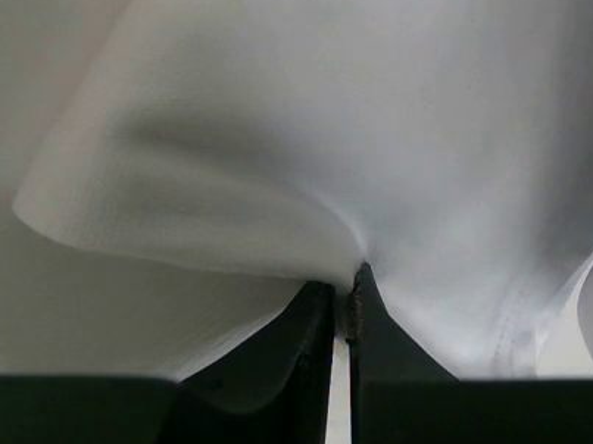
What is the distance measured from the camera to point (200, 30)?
0.317ft

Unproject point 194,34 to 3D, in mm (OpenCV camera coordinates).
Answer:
(-16, -31, 97)

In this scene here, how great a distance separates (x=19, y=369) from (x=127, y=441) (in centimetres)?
9.1

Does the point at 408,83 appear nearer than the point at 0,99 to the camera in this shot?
No

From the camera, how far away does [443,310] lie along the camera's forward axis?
0.527 ft

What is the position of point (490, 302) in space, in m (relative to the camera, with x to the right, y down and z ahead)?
(0.057, 0.024, 0.166)

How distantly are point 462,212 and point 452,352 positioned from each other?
48mm

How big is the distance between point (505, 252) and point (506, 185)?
0.069 ft

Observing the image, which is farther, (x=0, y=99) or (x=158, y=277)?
(x=158, y=277)

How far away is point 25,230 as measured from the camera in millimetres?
101

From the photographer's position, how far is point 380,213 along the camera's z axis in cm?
13.4

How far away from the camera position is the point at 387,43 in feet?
0.379

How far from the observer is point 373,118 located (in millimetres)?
120

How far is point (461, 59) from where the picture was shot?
126mm

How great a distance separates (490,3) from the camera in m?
0.123

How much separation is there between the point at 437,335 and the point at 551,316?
0.141ft

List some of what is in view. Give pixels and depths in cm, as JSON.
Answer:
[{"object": "clothing", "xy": [380, 69], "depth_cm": 11.7}]

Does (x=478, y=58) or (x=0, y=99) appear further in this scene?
(x=478, y=58)
